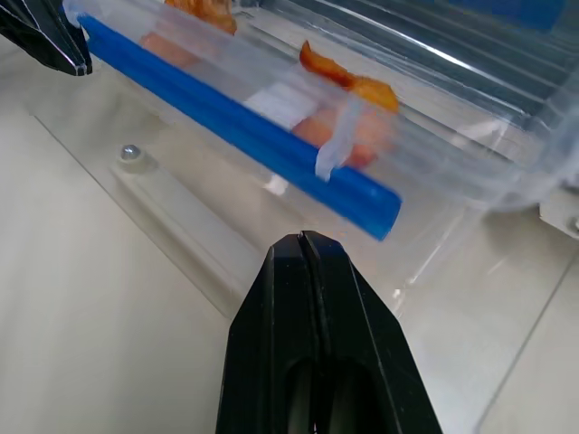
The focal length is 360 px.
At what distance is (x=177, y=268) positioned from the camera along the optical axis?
0.169 meters

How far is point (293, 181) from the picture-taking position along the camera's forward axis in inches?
4.60

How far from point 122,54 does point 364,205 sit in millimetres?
114

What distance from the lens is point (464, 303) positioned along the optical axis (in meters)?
0.160

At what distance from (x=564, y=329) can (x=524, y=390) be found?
3.8 cm

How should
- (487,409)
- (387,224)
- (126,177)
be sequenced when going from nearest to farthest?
(387,224) < (487,409) < (126,177)

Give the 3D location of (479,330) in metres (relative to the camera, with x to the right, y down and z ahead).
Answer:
(0.085, 0.050, 0.155)

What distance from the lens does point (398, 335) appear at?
0.203 ft

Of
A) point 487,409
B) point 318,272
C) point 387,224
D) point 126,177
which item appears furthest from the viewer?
point 126,177

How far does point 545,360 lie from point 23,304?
0.756ft

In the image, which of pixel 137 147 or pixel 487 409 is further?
pixel 137 147

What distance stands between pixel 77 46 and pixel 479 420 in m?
0.212

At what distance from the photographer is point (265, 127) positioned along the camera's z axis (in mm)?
117

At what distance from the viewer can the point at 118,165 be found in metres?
0.193

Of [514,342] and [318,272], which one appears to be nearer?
[318,272]

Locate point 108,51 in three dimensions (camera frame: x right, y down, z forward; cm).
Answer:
(-7.2, -6.8, 14.5)

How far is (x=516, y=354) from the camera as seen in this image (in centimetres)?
14.9

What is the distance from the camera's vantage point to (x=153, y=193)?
183mm

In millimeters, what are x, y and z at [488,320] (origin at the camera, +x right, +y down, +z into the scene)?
(91, 46, 157)

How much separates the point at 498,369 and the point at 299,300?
12.8 centimetres

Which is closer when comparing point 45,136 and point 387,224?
point 387,224

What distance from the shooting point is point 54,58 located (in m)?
0.135

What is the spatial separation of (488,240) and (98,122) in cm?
22.9
